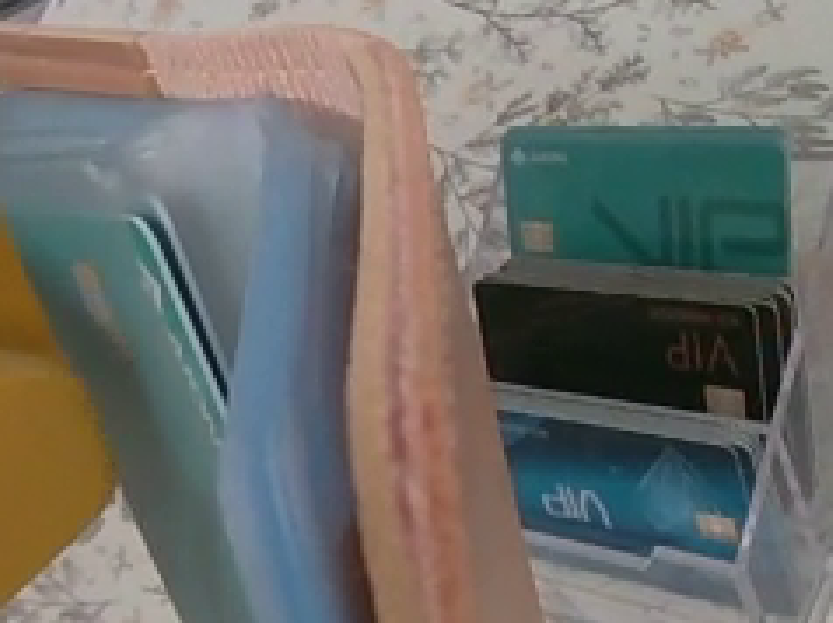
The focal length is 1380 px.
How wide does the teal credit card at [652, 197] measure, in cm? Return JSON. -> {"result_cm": 3.4}
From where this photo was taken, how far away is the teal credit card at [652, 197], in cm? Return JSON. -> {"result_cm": 35.1}
